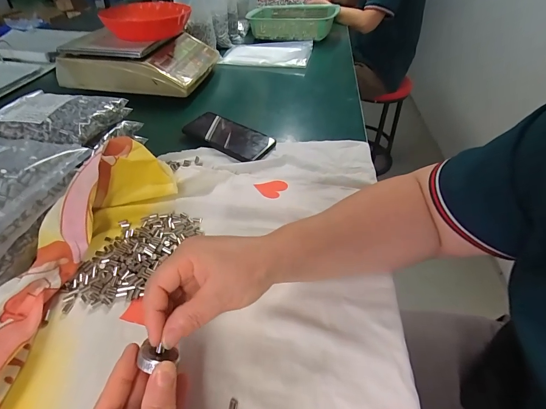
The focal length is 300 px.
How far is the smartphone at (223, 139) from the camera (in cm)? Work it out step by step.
Opposite edges: (191, 121), (266, 154)
True size parallel to the image plane ≈ 14.5 cm
Size in pixels = √((266 - 191)² + (154 - 121)²) = 82 px
Depth = focal length · true size / size in pixels = 300 · 14.5 / 82 = 53.0 cm
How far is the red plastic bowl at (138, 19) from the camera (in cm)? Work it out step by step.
Opposite edges: (99, 18), (191, 12)
True size parallel to the image plane ≈ 22.3 cm
Size in pixels = √((191 - 99)² + (18 - 12)²) = 92 px
Depth = focal length · true size / size in pixels = 300 · 22.3 / 92 = 72.7 cm
